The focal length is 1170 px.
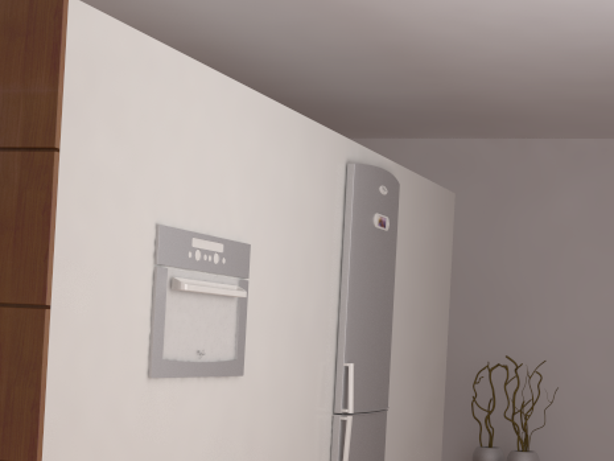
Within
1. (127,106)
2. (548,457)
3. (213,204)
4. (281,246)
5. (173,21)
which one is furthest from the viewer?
(548,457)

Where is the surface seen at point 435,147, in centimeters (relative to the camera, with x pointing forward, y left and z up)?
(766, -84, 54)

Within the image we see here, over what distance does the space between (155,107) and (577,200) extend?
14.1 feet

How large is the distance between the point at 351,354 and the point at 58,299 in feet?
6.61

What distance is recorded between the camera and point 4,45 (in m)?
3.18

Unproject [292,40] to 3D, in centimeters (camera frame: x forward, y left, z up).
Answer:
(544, 6, 86)

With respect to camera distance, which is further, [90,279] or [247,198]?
[247,198]

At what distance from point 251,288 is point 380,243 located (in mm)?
1159

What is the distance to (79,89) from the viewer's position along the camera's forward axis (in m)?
3.19

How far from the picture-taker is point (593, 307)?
7145mm

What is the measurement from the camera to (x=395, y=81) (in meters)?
6.09

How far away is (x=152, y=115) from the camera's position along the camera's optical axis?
11.6 feet

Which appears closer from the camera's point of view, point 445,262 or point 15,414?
point 15,414

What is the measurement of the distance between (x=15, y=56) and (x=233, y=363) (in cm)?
131

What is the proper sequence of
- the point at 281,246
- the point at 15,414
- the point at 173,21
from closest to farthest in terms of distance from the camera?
the point at 15,414, the point at 281,246, the point at 173,21

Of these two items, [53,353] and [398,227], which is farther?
[398,227]

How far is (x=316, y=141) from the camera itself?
466 cm

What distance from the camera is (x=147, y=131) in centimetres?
350

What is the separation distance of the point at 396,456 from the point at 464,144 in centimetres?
262

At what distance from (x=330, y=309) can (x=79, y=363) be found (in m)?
1.77

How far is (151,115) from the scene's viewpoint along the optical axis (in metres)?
3.52

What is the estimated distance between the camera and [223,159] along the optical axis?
394 centimetres

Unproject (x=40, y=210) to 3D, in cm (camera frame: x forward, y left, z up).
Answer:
(309, 67, 5)
